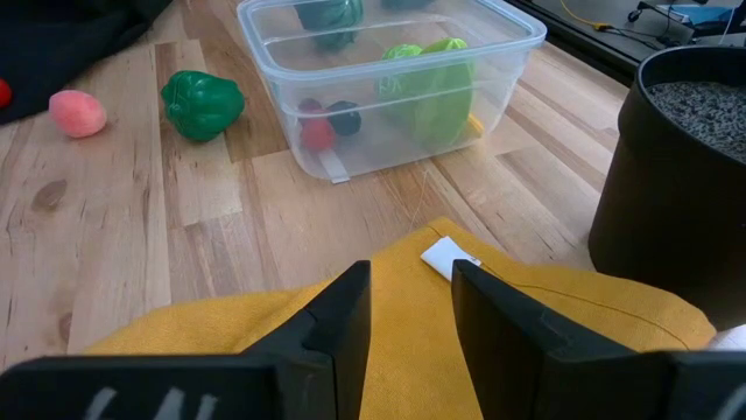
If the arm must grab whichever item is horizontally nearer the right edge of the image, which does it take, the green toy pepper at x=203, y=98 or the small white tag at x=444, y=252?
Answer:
the small white tag
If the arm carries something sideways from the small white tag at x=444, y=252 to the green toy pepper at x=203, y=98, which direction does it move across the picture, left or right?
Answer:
left
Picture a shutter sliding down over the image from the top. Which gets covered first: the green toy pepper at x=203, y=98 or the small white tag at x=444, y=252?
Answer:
the green toy pepper
